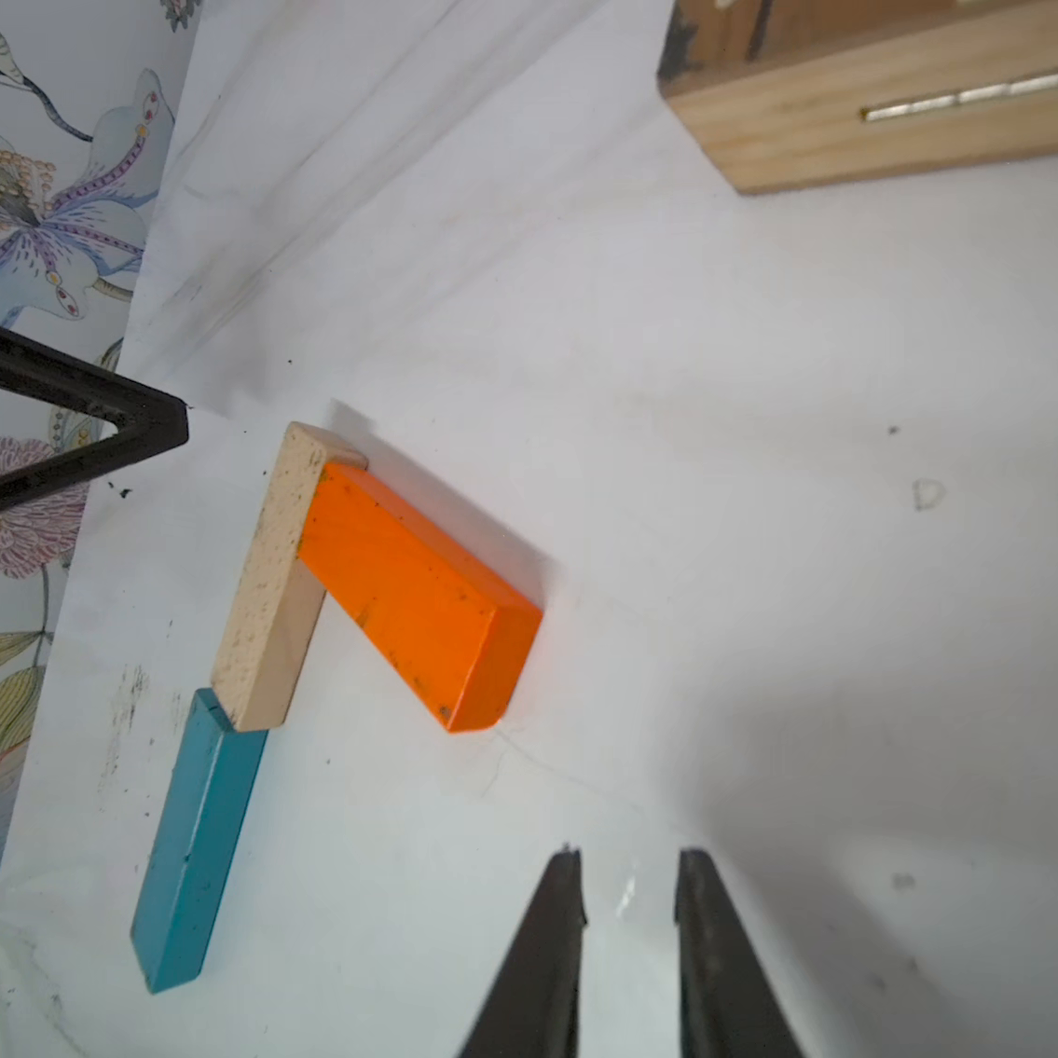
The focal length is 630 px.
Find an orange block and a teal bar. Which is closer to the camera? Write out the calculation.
Orange block: pixel (453, 626), depth: about 13.3 cm
Teal bar: pixel (217, 755), depth: about 19.7 cm
Depths: 13.3 < 19.7
Closer: orange block
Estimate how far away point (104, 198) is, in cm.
41.4
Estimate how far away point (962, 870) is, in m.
0.083
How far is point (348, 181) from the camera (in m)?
0.224
